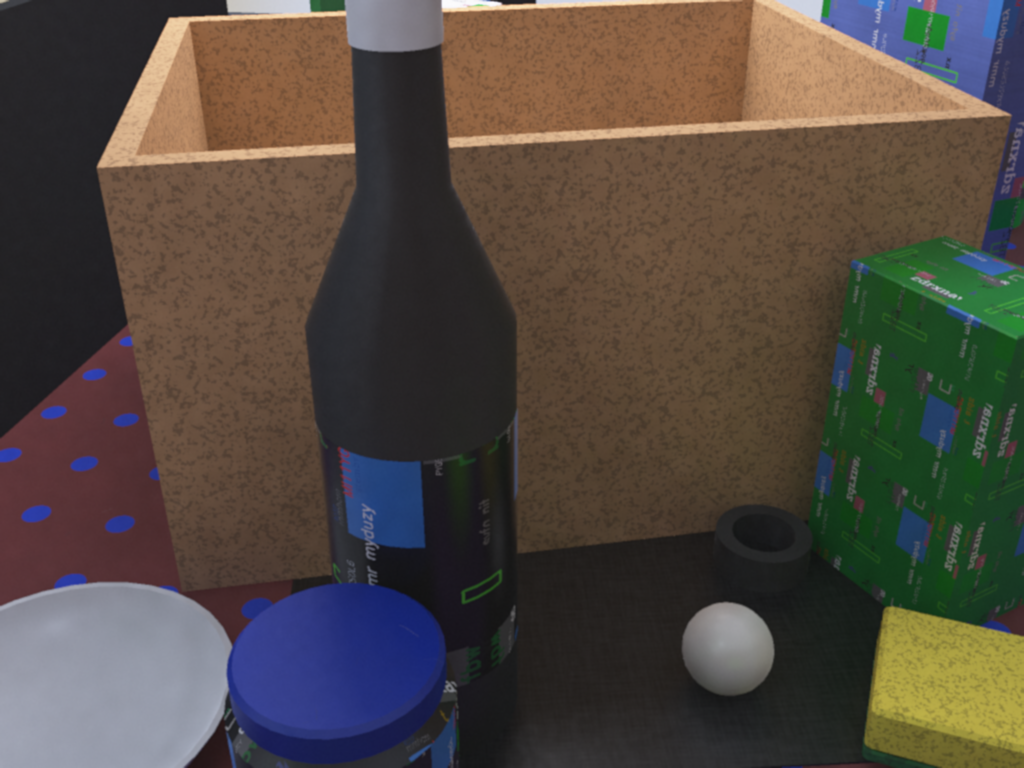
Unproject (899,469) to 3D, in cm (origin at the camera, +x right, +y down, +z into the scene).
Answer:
(17.9, 3.9, 49.8)

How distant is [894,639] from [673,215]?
210mm

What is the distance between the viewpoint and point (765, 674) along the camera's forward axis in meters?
0.466

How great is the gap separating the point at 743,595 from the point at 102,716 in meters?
0.303

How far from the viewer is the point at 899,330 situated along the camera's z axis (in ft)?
1.563

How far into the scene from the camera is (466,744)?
0.449 m

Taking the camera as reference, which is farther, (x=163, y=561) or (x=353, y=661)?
(x=163, y=561)

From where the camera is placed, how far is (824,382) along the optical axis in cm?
54.7

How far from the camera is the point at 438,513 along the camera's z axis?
386mm

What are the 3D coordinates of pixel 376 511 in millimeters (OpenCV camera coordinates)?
(-49, 46, 387)

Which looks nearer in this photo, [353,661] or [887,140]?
[353,661]

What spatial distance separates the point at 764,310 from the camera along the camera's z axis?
1.706ft

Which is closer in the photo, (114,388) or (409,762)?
(409,762)

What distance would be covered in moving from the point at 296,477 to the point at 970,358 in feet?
1.009

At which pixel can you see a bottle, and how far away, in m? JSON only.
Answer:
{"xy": [419, 372], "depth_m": 0.357}

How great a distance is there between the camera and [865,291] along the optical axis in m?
0.488

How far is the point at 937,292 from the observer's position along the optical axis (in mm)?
460

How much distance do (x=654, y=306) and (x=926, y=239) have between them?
135 millimetres

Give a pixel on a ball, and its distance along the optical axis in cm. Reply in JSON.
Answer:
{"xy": [728, 649], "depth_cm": 45.8}
